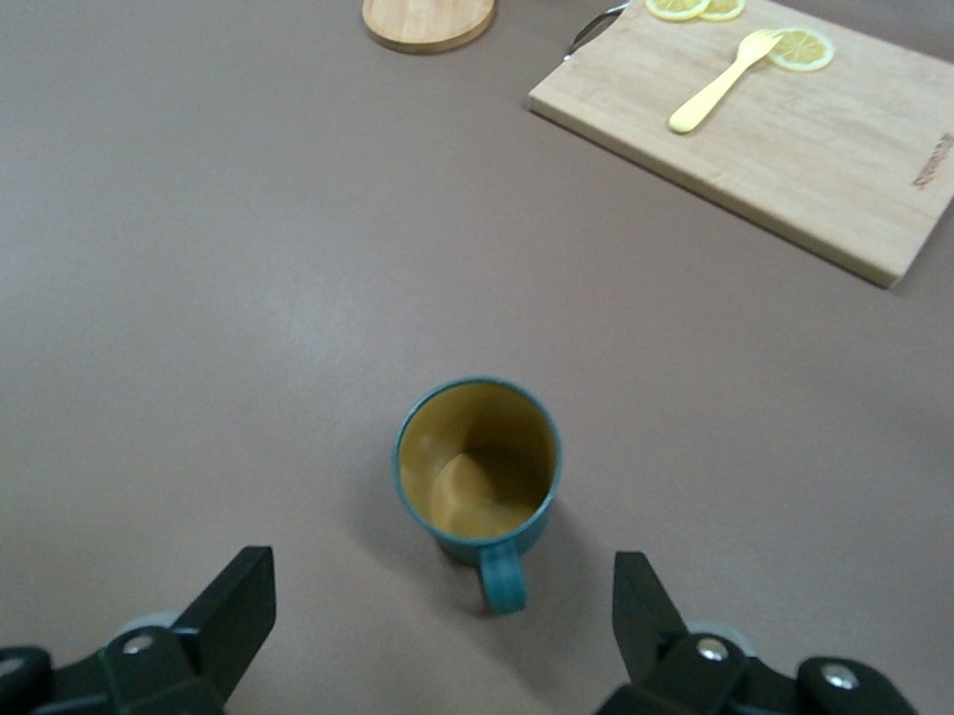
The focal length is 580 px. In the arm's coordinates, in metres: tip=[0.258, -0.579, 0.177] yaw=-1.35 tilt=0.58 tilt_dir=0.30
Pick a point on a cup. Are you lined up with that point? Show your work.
Cup: at (479, 474)
Where the gripper would land: (485, 626)
Gap right in the picture: about -0.002 m
Gap up in the picture: about 0.090 m
Picture right, in the arm's axes = (cos(yaw), sin(yaw)) = (cos(-1.35), sin(-1.35)) = (0.219, -0.976)
Picture up, in the arm's axes = (-sin(yaw), cos(yaw)) = (0.976, 0.219)
Move = gap right * picture right + gap up * picture up = -0.002 * (0.219, -0.976) + 0.090 * (0.976, 0.219) = (0.087, 0.022) m
Target = tip + move = (0.258, -0.579) + (0.087, 0.022) = (0.345, -0.557) m
Length of the move = sqrt(0.087^2 + 0.022^2) = 0.090 m
Lined up (within 0.02 m)? 0.090 >= 0.02, so no
